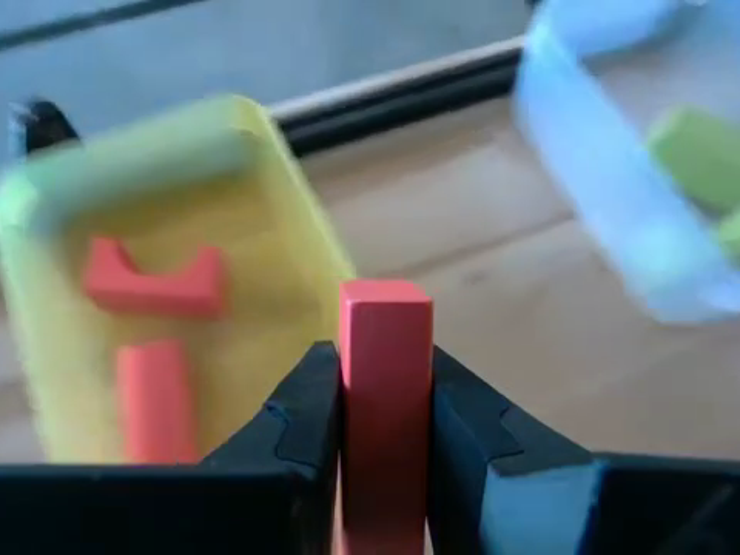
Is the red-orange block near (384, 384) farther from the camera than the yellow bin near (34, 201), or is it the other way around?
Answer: The yellow bin
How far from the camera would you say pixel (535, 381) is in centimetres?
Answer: Around 25.9 cm
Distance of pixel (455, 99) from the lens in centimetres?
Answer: Around 32.1 cm
